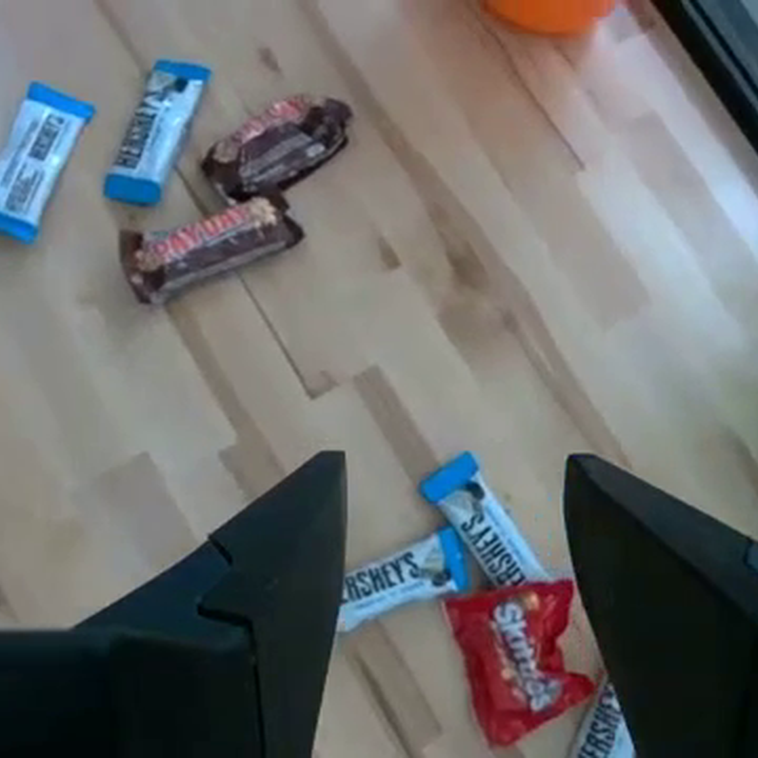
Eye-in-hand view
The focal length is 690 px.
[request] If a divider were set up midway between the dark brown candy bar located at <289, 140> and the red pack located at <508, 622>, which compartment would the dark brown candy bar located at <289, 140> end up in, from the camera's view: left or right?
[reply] Left.
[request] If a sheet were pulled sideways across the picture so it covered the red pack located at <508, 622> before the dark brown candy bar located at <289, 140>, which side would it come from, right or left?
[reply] Right.
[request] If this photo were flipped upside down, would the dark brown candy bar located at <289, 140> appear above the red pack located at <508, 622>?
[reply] No.
